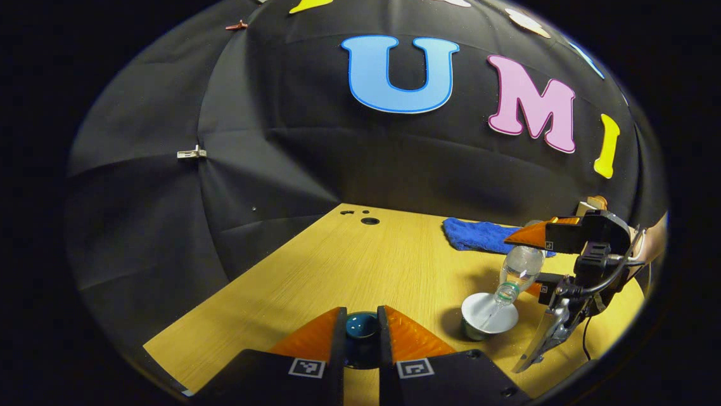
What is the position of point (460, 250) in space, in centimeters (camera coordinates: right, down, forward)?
(24.0, 12.6, 43.2)

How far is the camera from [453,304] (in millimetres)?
254

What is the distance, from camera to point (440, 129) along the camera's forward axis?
1.696ft

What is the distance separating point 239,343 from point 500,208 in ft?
2.433

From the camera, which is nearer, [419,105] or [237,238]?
[419,105]

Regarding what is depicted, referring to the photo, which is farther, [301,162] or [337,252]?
[301,162]

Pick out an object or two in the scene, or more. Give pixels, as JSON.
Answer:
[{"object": "lid", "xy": [362, 330]}]

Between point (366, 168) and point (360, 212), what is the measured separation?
16.5 centimetres

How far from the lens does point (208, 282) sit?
1.684 feet

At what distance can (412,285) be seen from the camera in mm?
310

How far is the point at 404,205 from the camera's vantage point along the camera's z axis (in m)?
0.645

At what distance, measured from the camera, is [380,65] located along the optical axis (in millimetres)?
471

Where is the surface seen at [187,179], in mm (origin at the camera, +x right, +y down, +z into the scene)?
(-530, -97, 455)

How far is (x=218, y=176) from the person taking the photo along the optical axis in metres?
0.542

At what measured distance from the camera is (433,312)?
241mm

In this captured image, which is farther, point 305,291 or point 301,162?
point 301,162

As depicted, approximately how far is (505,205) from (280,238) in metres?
0.816

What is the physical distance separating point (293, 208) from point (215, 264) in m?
0.376
